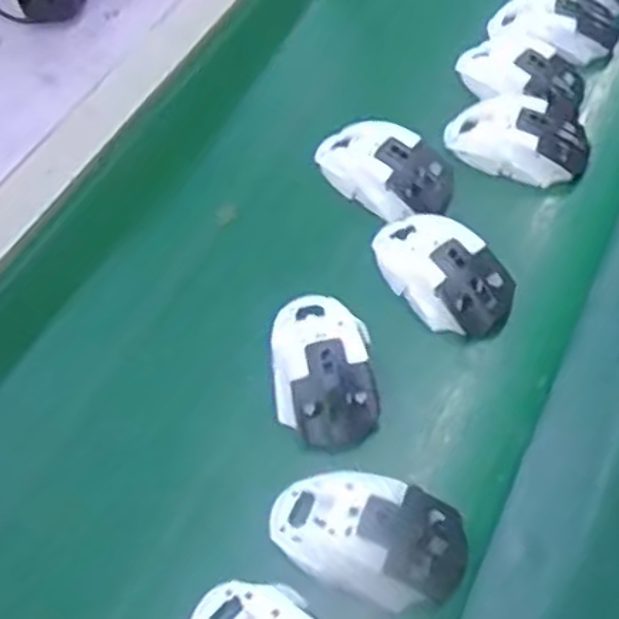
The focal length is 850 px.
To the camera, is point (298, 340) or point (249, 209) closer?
point (298, 340)

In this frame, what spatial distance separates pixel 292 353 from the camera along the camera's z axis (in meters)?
0.58

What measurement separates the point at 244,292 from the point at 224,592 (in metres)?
0.21

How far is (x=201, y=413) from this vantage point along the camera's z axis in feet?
1.91

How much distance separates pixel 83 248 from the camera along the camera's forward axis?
0.67 m

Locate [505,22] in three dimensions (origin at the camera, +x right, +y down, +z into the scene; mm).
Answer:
(178, -261, 750)

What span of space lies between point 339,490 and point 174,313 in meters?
0.18

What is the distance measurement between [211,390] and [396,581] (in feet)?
0.58

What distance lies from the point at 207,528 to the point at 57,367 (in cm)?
15.0

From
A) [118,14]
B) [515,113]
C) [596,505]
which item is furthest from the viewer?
[118,14]

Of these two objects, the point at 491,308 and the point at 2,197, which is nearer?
the point at 491,308

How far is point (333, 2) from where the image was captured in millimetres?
814

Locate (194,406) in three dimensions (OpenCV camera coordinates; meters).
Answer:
(-0.075, 0.064, 0.584)

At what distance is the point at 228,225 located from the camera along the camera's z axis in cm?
67.2

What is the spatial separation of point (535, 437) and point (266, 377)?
182 mm

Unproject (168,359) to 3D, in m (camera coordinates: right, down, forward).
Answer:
(-0.095, 0.033, 0.601)

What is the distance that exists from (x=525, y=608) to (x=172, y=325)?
0.989 feet

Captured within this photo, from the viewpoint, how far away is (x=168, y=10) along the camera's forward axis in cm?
83.6

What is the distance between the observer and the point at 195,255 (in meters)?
0.66

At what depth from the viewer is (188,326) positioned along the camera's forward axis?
61.5 cm

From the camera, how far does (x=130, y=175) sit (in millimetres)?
717

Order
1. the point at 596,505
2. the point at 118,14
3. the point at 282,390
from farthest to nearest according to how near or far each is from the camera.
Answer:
the point at 118,14 → the point at 282,390 → the point at 596,505
